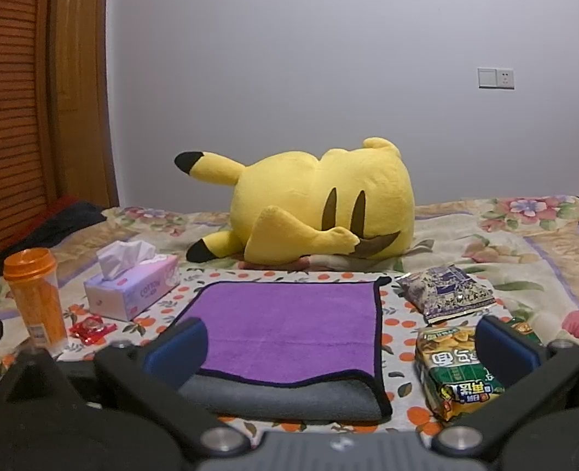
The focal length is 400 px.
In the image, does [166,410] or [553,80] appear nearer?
[166,410]

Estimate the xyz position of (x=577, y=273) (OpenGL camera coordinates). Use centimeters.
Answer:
(54.0, -7.7, -62.7)

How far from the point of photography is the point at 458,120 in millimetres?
1675

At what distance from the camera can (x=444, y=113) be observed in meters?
1.68

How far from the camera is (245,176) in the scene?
2.816 ft

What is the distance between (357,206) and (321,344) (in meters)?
0.35

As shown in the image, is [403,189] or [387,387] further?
[403,189]

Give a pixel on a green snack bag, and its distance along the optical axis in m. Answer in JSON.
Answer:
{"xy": [457, 375], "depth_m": 0.349}

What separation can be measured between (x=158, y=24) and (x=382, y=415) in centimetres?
214.2

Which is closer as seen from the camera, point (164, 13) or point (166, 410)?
point (166, 410)

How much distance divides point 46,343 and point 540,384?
0.59 metres

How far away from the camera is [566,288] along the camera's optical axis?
23.04 inches

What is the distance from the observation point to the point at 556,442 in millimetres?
46

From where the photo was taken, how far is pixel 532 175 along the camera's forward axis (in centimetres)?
165.1

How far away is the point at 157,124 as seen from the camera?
203.0 cm

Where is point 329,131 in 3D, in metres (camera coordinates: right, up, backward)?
(0.181, 0.481, -1.838)

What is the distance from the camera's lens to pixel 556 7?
138.0 centimetres

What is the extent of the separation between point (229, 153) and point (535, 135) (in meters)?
1.49
